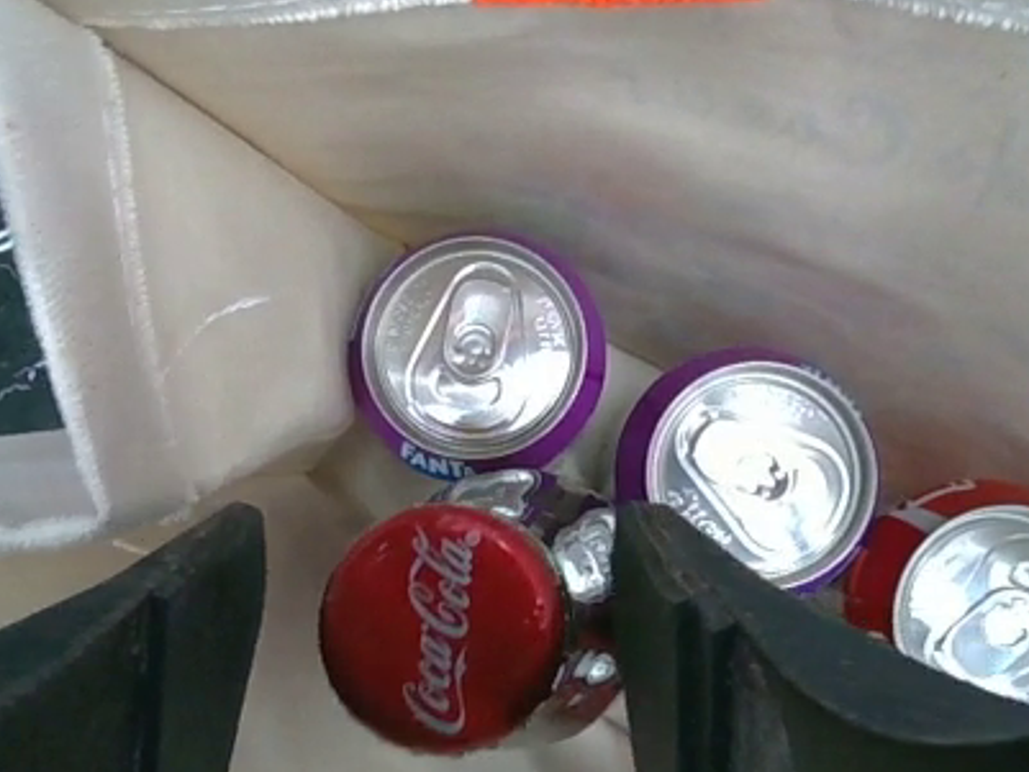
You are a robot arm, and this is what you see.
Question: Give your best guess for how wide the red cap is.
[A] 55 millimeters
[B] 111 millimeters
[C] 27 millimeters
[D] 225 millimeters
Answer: [C] 27 millimeters

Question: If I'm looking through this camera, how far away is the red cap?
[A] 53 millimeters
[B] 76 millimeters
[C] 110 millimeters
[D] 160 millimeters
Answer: [C] 110 millimeters

